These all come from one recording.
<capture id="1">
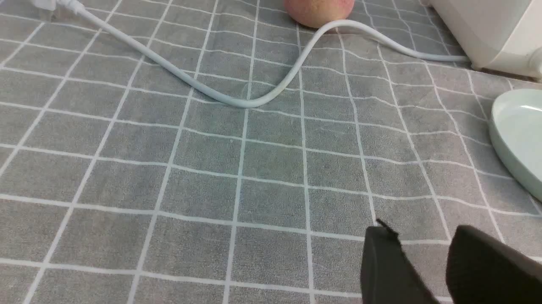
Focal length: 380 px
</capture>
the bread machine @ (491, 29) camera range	0.40 metres
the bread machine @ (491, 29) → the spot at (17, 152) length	0.43 metres
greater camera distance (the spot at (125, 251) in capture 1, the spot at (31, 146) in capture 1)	the spot at (31, 146) in capture 1
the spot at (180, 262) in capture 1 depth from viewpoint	0.20 metres
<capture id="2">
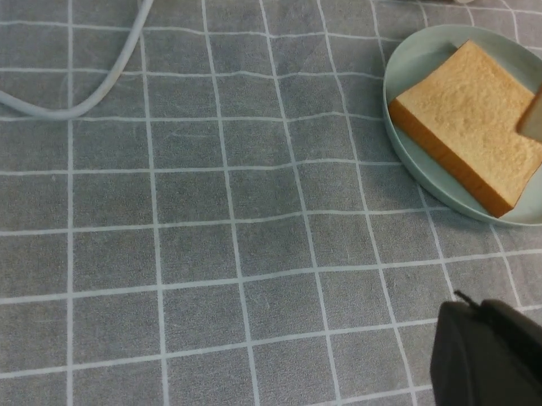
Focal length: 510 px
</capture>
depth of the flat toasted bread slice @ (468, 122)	0.37 metres
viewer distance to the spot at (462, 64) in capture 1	0.43 metres
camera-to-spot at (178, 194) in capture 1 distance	0.23 metres
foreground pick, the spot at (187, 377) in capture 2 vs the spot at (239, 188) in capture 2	the spot at (187, 377) in capture 2
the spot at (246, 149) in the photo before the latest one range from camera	0.27 metres
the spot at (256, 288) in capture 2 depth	0.30 metres
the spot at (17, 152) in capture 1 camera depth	0.22 metres
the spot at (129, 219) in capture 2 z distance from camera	0.30 metres
